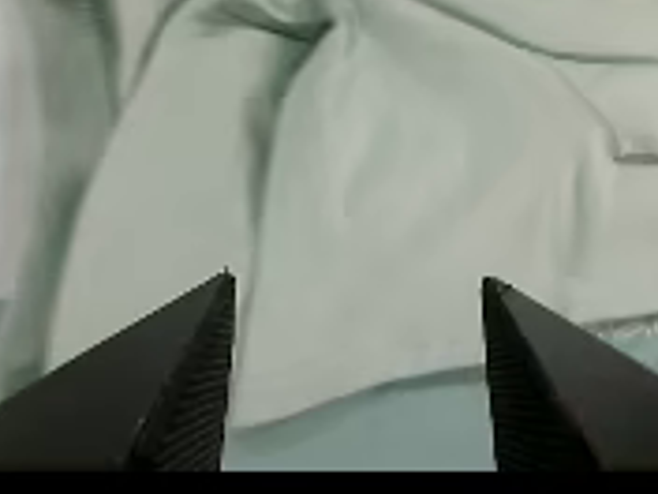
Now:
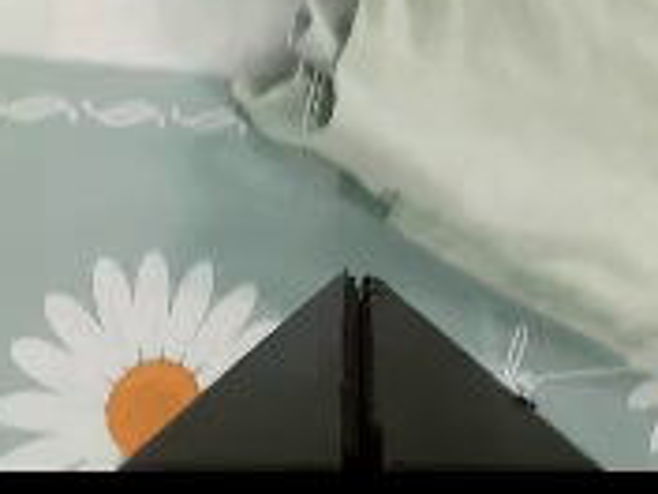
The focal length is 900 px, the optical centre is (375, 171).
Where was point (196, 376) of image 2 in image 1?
out of view
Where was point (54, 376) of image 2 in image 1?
out of view
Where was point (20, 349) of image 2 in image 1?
out of view
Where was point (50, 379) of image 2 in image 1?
out of view
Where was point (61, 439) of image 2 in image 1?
out of view
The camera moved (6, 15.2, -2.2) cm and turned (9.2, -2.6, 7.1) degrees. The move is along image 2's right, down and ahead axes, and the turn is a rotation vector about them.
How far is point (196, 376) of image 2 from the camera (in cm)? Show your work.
Same point in image 1: out of view, so can't triangulate
Depth by eye ≈ 36.2 cm
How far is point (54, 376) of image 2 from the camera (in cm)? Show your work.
Same point in image 1: out of view, so can't triangulate
Depth by eye ≈ 33.4 cm
